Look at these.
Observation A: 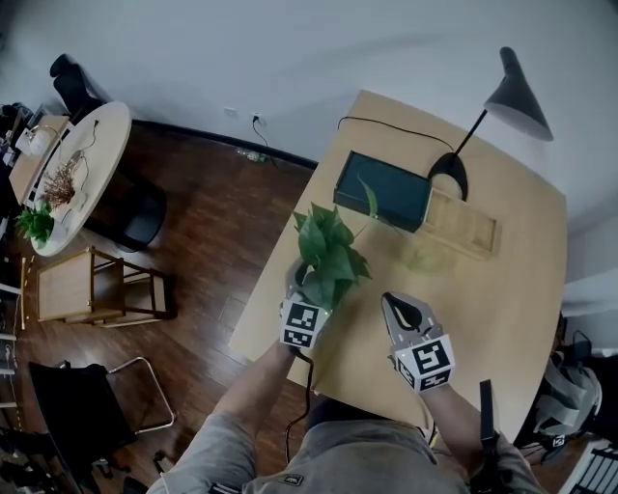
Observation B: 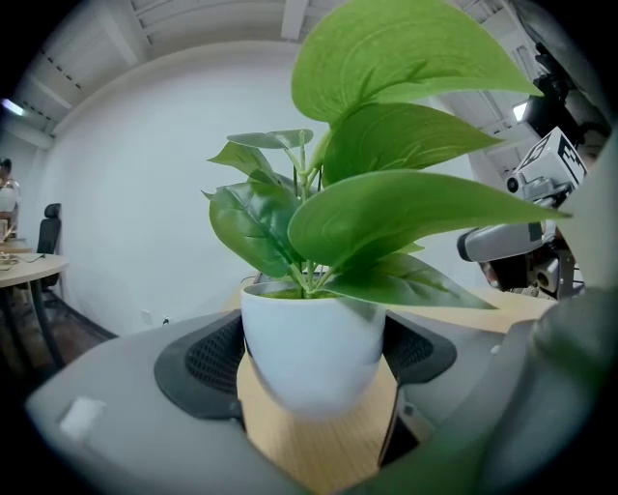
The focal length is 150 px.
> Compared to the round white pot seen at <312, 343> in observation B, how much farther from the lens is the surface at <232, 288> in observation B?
26 inches
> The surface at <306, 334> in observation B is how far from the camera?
2 inches
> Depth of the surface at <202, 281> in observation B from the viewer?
27 inches
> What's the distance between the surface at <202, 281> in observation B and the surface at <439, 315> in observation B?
40 inches
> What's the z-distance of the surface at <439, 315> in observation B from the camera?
11 inches
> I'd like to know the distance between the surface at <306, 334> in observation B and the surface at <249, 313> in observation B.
1 inch
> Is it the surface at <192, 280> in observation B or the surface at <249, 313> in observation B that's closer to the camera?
The surface at <249, 313> in observation B
